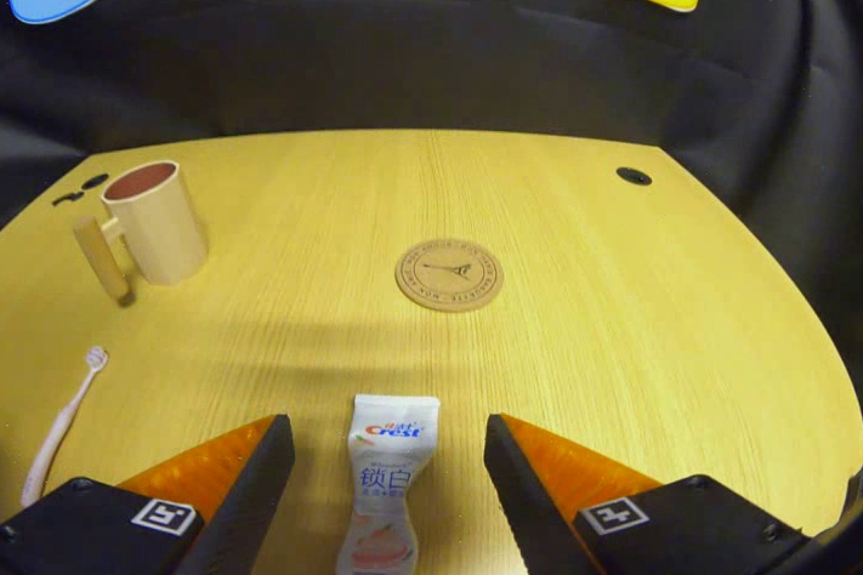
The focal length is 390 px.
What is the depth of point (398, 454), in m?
0.182
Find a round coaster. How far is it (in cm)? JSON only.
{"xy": [449, 275], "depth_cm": 32.7}
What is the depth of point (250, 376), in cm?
25.3
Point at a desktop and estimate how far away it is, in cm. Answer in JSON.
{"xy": [629, 353], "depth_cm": 24.4}
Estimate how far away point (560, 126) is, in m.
0.527
